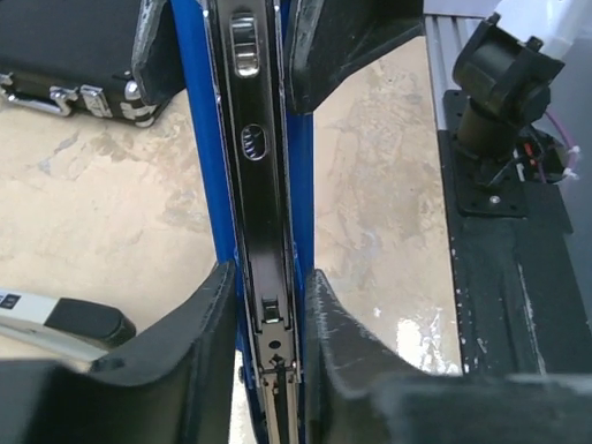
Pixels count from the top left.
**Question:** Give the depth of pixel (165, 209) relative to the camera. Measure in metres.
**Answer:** Approx. 0.48 m

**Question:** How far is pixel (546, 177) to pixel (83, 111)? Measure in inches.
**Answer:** Approx. 22 in

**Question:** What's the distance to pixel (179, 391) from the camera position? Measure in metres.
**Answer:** Approx. 0.06 m

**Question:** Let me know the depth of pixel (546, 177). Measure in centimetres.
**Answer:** Approx. 49 cm

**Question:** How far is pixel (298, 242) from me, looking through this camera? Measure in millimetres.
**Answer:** Approx. 134 mm

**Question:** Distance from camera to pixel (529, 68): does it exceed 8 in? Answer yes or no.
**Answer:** Yes

